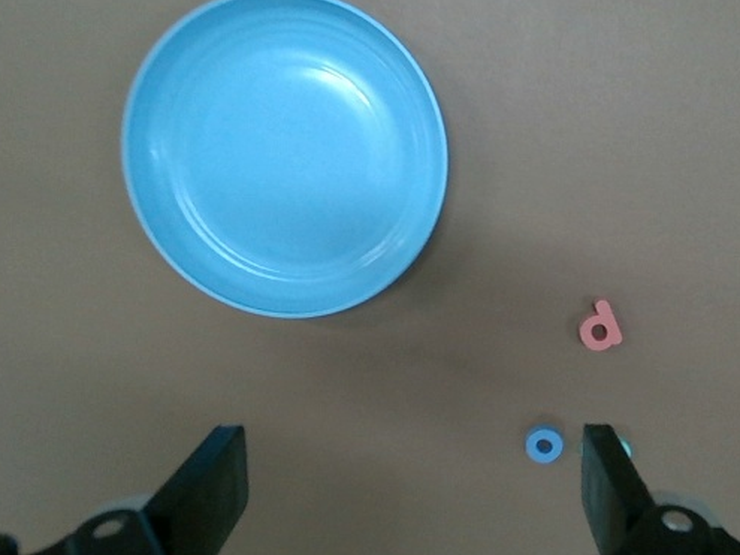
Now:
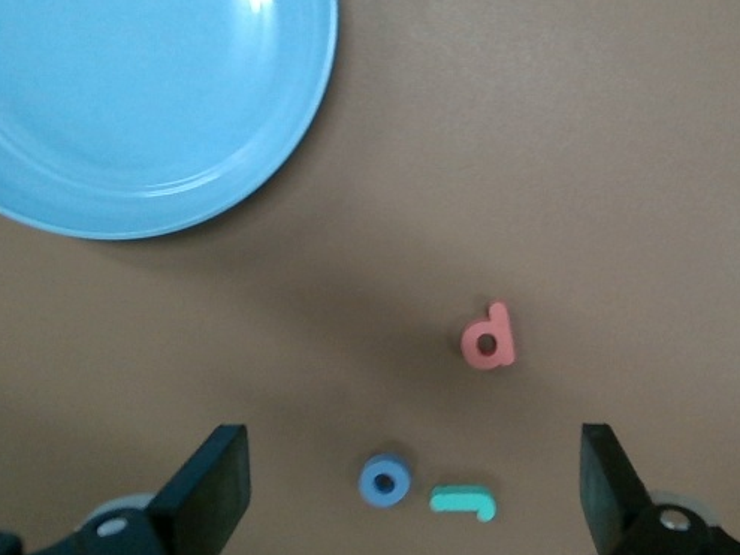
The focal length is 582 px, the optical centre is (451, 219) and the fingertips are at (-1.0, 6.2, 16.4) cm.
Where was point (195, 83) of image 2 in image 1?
[350, 195]
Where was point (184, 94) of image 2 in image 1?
[345, 202]
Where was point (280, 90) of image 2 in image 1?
[412, 184]
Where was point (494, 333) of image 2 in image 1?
[603, 323]
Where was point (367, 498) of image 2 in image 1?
[534, 458]
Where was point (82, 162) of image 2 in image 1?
[288, 263]
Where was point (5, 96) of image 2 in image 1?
[224, 228]
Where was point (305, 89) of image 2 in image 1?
[429, 177]
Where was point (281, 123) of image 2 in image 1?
[419, 208]
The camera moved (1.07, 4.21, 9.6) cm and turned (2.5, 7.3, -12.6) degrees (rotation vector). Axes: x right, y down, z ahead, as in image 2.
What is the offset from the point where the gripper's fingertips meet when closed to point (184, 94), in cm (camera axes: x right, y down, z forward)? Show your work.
Same point in image 1: (345, 202)
Lens distortion: small
Corrected for the turn = (345, 202) rotated by (-2.5, -7.3, 12.6) degrees = (271, 195)
Disparity in y = 195 - 94 = 101 px
Pixels from centre = 195 - 219 = -24 px
Depth = (focal length * move down - pixels from centre * move ahead) / disparity = (582 * 4.21 - (-24) * 9.6) / 101 = (2450.22 - (-230.4)) / 101 = 2680.62 / 101 = 26.5 cm
Right of the camera = (x - centre x) * depth / focal length = (184 - 451) * 26.5 / 582 = -12.2 cm
Down from the camera = (y - centre y) * depth / focal length = (94 - 219) * 26.5 / 582 = -5.7 cm
From the fingertips = (right, down, depth) - fingertips = (-12.2, -5.7, 26.5) - (-1.0, 6.2, 16.4) = (-11.2, -11.9, 10.1) cm
Is that point where the fingertips would close? no
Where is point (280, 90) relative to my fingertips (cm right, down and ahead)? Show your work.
Same point in image 1: (412, 184)
Lens distortion: small
Corrected for the turn = (412, 184) rotated by (-2.5, -7.3, 12.6) degrees = (343, 193)
Disparity in y = 193 - 90 = 103 px
Pixels from centre = 193 - 219 = -26 px
Depth = (focal length * move down - pixels from centre * move ahead) / disparity = (582 * 4.21 - (-26) * 9.6) / 103 = (2450.22 - (-249.6)) / 103 = 2699.82 / 103 = 26.2 cm
Right of the camera = (x - centre x) * depth / focal length = (280 - 451) * 26.2 / 582 = -7.7 cm
Down from the camera = (y - centre y) * depth / focal length = (90 - 219) * 26.2 / 582 = -5.8 cm
From the fingertips = (right, down, depth) - fingertips = (-7.7, -5.8, 26.2) - (-1.0, 6.2, 16.4) = (-6.7, -12.0, 9.8) cm
Is that point where the fingertips would close? no
